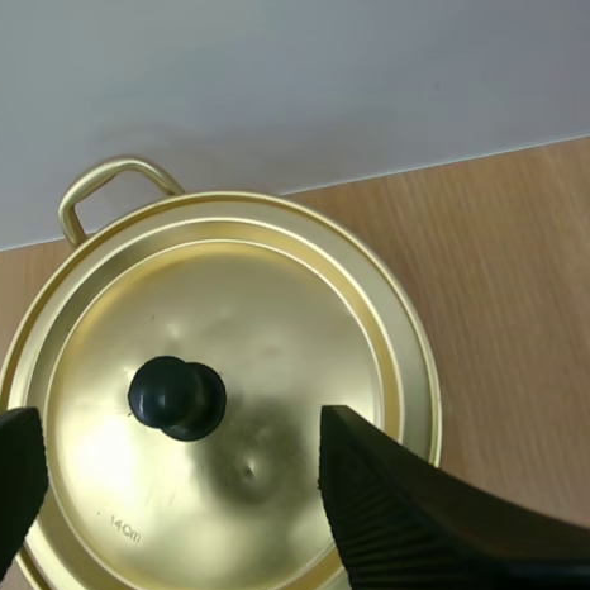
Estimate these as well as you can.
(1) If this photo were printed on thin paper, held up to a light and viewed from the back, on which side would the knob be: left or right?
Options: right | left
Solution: right
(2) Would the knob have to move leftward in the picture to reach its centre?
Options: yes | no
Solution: no
